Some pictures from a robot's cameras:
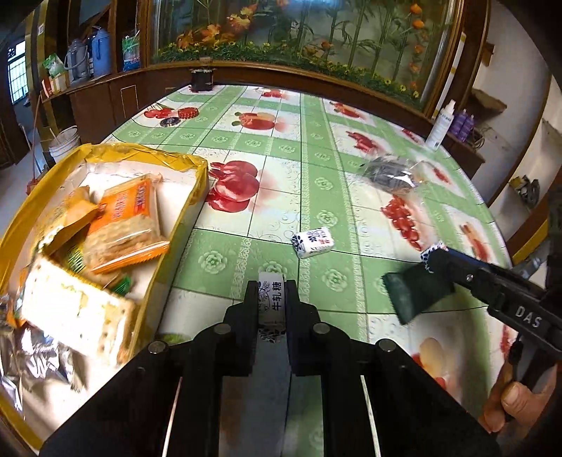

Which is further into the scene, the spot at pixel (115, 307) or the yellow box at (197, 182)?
yellow box at (197, 182)
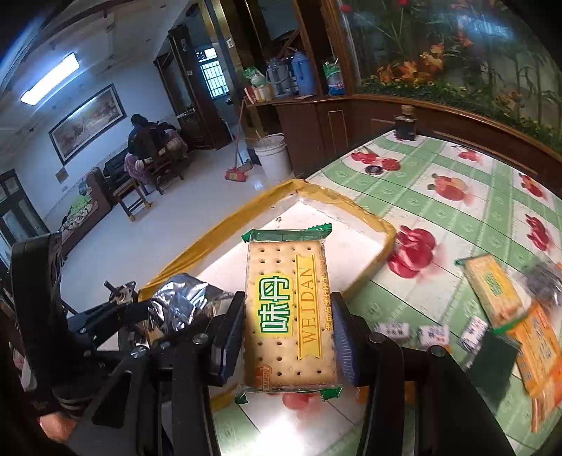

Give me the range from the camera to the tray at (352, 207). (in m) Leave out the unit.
0.273
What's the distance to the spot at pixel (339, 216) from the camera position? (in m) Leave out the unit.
0.296
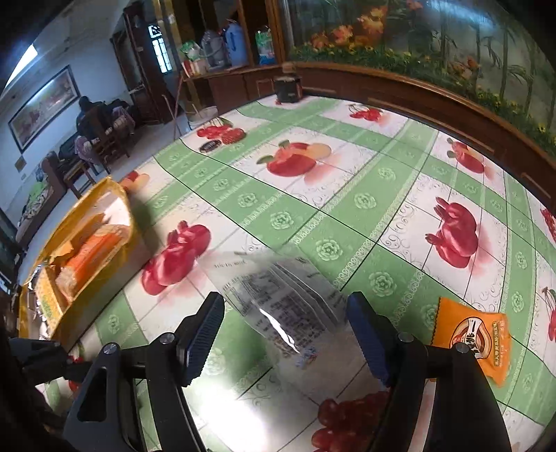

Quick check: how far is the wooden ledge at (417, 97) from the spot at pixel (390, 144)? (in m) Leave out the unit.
0.777
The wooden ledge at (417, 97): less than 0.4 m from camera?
No.
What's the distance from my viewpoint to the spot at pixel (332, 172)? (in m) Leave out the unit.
0.229
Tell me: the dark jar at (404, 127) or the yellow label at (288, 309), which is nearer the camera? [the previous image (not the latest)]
yellow label
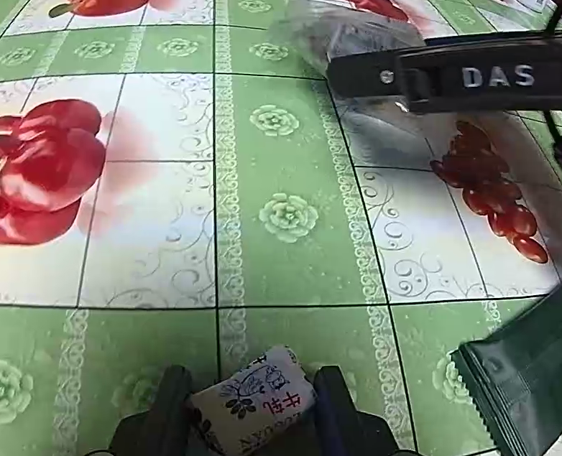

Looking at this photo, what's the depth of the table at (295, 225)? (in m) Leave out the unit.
0.169
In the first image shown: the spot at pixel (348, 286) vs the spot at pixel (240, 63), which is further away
spot at pixel (240, 63)
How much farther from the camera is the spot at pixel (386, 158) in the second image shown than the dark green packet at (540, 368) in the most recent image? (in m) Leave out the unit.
0.272
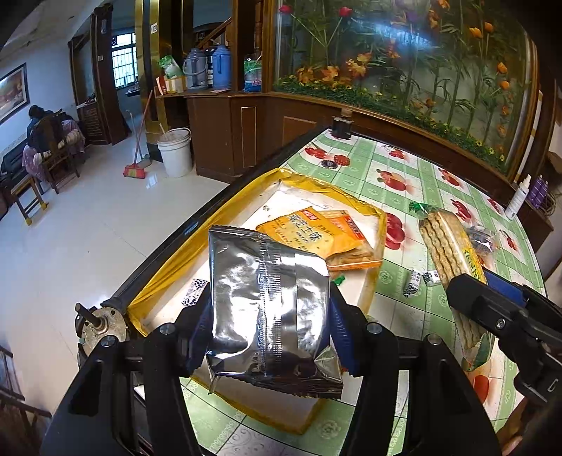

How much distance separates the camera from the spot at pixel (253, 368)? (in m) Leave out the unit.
0.084
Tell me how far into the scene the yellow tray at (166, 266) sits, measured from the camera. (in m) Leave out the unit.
0.195
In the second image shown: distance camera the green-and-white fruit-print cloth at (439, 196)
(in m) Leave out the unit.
0.291
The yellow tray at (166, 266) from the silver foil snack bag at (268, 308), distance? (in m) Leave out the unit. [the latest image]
0.144
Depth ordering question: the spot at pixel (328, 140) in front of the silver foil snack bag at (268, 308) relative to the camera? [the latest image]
No.
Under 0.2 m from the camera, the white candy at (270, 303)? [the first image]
Yes.
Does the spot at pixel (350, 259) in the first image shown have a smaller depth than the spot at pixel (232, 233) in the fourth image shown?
No.
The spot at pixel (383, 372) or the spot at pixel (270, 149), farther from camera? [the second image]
spot at pixel (270, 149)
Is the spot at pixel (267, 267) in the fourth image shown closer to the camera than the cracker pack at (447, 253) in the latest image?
No.
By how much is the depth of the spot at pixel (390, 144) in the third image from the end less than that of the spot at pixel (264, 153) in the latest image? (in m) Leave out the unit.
1.323
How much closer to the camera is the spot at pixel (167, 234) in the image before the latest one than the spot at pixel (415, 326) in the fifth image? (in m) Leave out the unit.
0.038
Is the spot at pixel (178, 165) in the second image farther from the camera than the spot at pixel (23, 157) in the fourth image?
Yes.
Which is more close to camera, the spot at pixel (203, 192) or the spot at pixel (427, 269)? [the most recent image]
spot at pixel (427, 269)
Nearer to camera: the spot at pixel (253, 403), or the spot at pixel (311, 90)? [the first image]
spot at pixel (253, 403)
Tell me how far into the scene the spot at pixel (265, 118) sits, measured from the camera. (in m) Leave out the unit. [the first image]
0.361
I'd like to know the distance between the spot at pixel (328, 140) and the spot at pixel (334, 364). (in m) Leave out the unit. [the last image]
0.580
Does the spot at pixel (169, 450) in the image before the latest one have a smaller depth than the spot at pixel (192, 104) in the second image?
Yes.
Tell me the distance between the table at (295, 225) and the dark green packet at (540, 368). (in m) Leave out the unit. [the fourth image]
0.110
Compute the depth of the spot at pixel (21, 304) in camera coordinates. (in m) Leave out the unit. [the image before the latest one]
0.128
